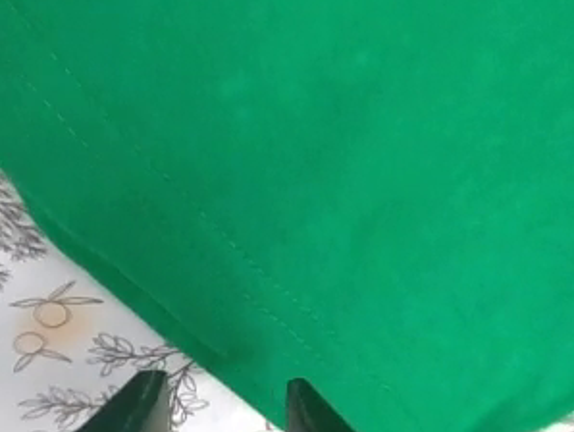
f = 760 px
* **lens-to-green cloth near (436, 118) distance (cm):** 14.7
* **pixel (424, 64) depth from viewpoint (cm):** 14.1
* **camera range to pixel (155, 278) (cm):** 15.3
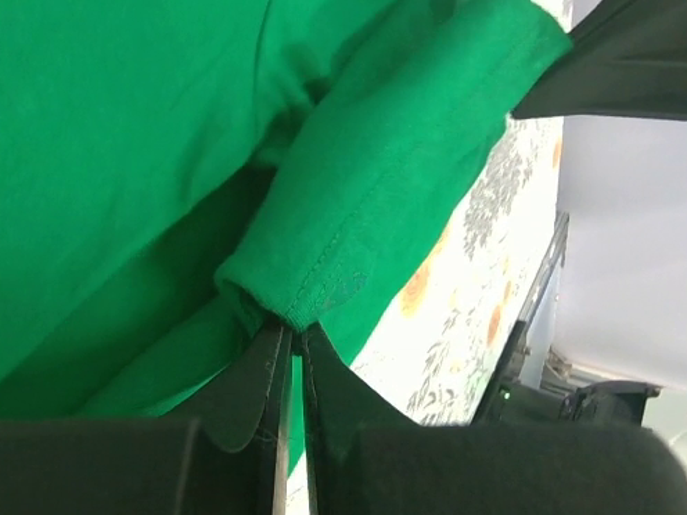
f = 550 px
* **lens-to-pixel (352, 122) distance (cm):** 15.7
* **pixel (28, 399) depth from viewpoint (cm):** 11.0
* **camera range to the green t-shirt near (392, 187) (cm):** 15.8
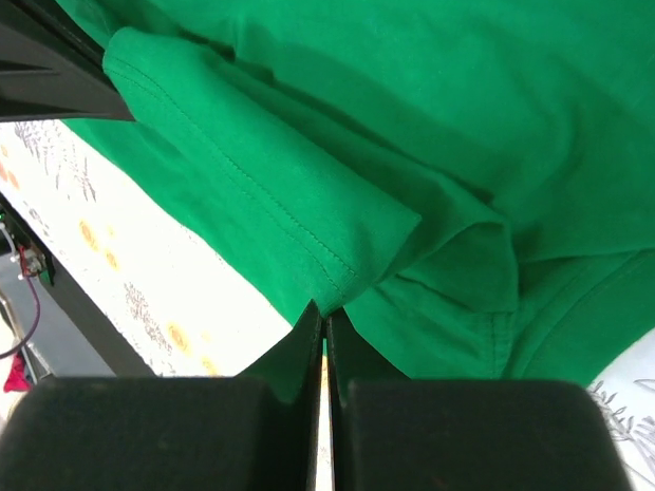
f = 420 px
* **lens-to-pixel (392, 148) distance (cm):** 15.6
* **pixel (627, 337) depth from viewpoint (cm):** 12.8
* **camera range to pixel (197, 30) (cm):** 19.1
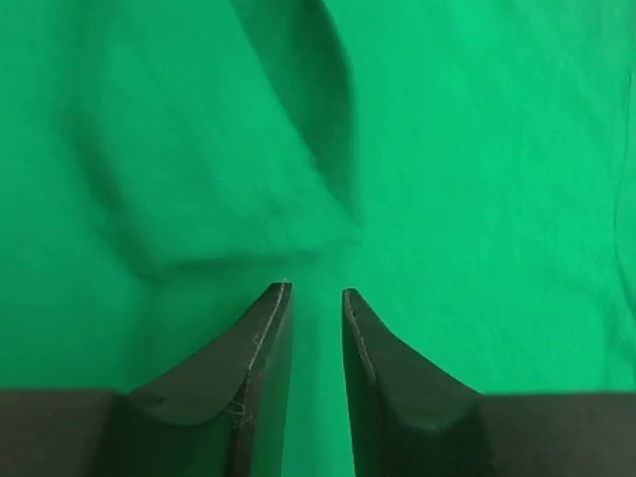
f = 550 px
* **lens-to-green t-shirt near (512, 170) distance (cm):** 22.3
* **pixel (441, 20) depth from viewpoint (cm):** 20.5
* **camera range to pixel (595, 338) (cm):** 24.1
